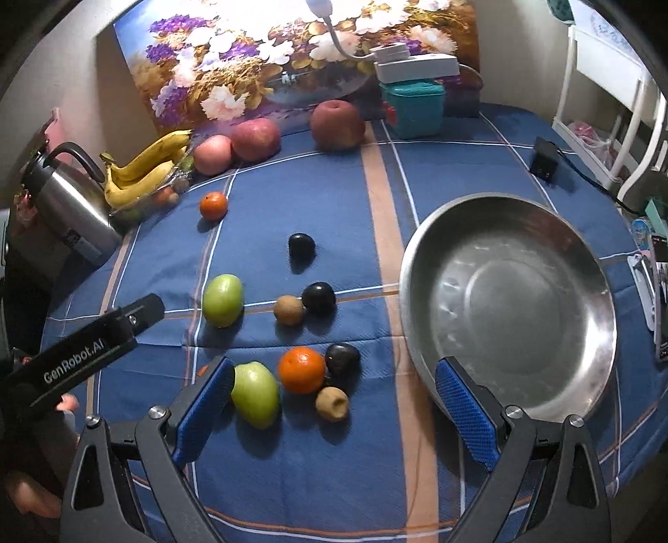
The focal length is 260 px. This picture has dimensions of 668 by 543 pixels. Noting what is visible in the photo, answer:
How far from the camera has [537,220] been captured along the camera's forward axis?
0.656 ft

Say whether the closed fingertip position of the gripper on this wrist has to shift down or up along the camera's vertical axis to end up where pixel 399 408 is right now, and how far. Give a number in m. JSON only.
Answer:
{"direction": "down", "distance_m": 0.057}

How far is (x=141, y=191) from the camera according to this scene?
311 millimetres

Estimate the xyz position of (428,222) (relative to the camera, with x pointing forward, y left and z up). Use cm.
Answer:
(20.7, -8.3, 5.6)

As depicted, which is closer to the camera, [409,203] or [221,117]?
[409,203]

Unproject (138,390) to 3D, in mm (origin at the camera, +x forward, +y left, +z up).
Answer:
(219, 229, -122)

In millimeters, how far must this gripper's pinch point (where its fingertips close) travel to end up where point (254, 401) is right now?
84

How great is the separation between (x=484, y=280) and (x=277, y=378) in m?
0.205

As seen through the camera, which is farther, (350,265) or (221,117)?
(221,117)

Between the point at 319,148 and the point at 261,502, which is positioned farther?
the point at 319,148

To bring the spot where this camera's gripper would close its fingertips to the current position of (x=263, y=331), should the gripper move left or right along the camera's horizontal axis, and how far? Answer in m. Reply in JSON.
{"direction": "left", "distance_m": 0.065}

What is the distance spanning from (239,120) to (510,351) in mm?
497

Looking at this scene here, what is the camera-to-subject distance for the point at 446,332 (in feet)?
0.641

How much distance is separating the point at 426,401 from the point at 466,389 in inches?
4.25

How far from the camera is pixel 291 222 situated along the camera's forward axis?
10.96 inches

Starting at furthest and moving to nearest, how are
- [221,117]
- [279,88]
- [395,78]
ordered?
[221,117] → [279,88] → [395,78]

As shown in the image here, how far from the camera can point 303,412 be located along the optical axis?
0.615 ft

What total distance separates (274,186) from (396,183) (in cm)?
15.8

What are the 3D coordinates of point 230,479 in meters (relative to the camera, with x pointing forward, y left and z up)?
(0.165, 0.090, -0.170)

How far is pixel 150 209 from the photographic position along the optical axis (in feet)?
1.161

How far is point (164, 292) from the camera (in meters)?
0.274

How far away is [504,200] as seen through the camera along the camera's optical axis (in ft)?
0.681

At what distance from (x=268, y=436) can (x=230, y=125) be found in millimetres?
460

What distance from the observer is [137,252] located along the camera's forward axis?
0.328 metres

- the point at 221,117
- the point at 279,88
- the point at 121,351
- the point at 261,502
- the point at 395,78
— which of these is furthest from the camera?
the point at 221,117

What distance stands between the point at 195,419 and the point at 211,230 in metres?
0.287

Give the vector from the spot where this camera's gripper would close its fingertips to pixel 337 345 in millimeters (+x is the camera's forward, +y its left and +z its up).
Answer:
(62, -2, -8)
